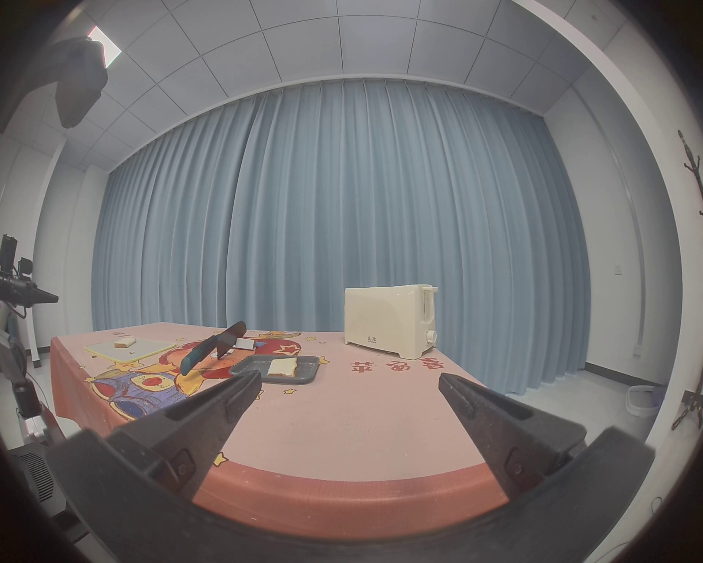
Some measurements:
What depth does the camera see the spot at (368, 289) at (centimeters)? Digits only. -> 47.6
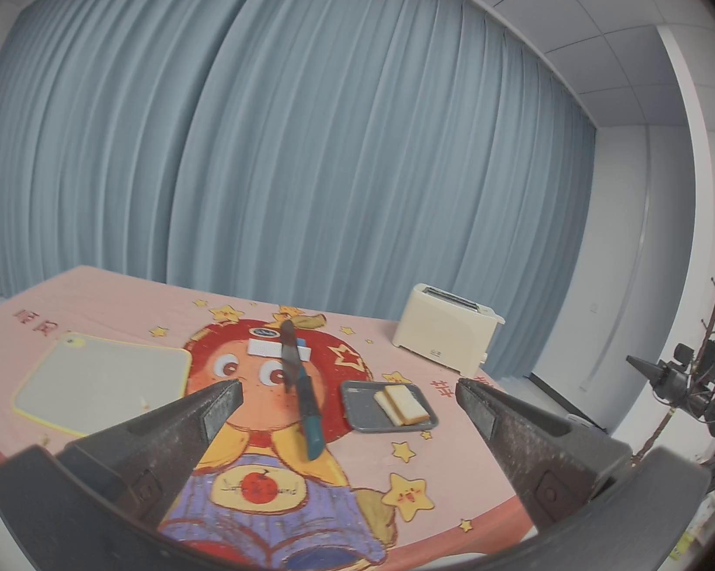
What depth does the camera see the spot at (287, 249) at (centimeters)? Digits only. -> 106.1
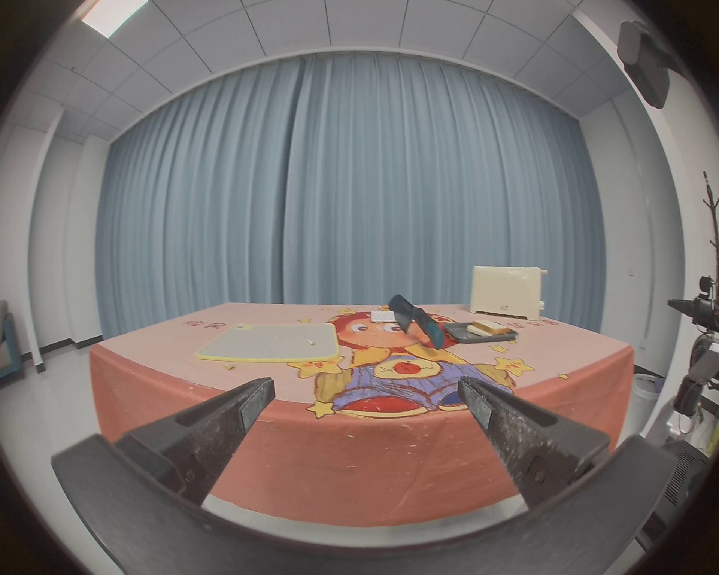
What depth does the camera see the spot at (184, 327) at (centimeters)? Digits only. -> 40.5
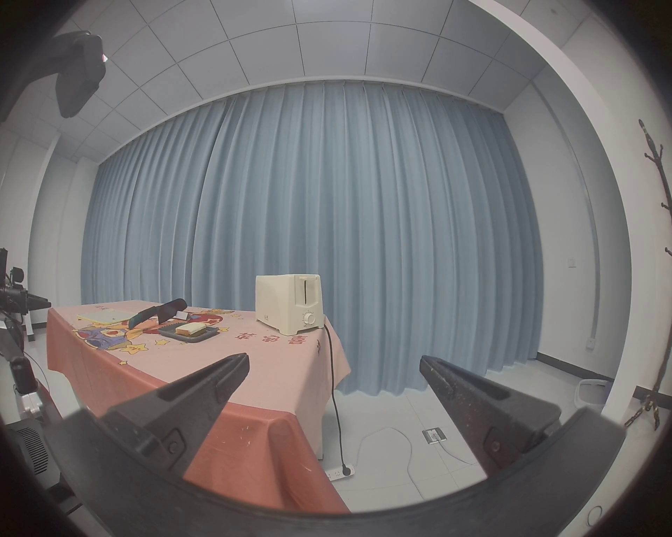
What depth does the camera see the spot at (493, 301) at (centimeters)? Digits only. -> 117.5
